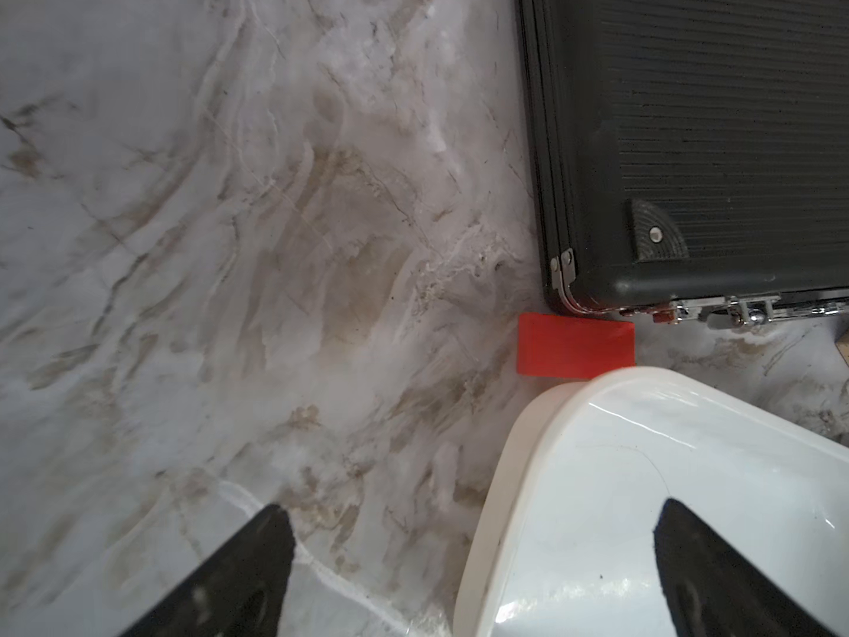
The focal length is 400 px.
Q: Is the red block at 568,348 left or right of the robot hand?
A: right
Q: How far forward must the end effector still travel before its fingertips draw level with the red block at 568,348? Roughly is fine.
A: approximately 104 millimeters
